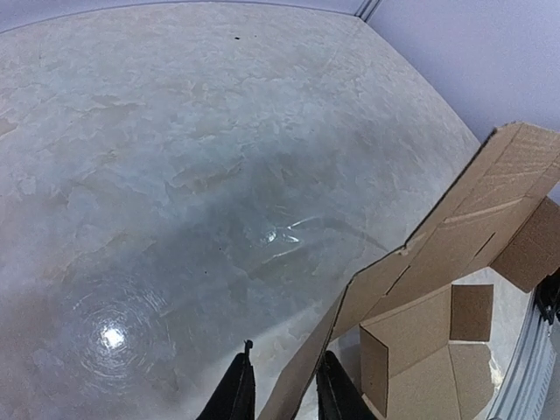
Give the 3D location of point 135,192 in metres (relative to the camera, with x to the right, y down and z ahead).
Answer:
(-0.113, -0.014, 0.222)

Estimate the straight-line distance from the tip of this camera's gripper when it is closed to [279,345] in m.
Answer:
0.12

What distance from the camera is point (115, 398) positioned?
147 mm

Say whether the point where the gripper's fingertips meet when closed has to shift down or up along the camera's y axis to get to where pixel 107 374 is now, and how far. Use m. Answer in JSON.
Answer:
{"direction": "down", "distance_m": 0.051}

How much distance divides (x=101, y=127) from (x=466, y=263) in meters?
0.32

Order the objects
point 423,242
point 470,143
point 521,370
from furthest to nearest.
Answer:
1. point 470,143
2. point 521,370
3. point 423,242

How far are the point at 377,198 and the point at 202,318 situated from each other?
0.23 m

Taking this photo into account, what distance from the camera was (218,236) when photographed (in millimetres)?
233

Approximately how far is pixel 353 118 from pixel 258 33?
7.79 inches

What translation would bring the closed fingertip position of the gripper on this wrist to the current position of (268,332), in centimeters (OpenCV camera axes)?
(-1.1, 3.7, 11.7)

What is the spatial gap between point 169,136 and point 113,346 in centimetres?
18.2

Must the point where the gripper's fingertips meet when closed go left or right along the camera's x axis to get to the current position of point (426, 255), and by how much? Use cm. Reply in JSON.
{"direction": "right", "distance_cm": 7.1}

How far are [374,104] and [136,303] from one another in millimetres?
414

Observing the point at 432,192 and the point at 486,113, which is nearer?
the point at 432,192

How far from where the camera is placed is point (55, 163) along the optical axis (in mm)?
202

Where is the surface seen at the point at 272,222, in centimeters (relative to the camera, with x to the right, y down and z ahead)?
(-0.7, 1.0, 25.9)

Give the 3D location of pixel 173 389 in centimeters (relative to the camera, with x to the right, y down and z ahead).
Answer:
(-6.8, 11.4, 16.6)

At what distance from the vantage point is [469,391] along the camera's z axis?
0.23 m

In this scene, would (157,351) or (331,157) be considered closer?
(157,351)

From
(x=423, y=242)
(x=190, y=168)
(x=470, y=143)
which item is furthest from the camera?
(x=470, y=143)

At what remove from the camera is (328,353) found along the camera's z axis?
0.288 feet

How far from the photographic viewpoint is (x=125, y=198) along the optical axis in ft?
0.71

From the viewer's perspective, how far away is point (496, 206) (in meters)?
0.14

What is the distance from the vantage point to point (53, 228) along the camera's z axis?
0.592 ft

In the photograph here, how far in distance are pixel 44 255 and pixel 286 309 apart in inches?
7.20

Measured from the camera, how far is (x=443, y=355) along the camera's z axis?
237 mm

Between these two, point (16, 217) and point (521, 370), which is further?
point (521, 370)
